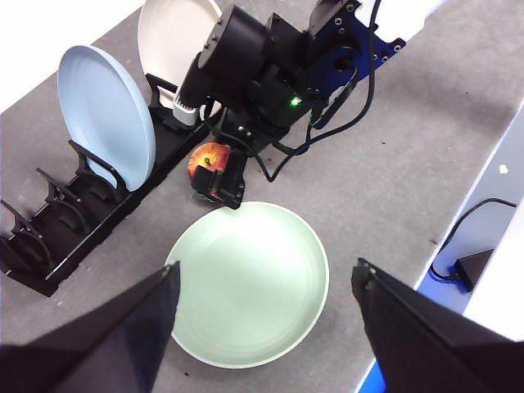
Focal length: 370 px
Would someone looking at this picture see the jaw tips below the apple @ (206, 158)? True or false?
True.

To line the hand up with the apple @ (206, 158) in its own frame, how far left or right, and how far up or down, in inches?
left 3.2 / down 2.0

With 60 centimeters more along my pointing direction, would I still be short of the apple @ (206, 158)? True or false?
False.

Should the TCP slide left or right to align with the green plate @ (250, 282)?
left

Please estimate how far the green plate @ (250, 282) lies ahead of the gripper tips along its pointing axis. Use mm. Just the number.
269

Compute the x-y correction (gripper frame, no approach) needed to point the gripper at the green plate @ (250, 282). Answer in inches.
left 0.8 / down 7.2

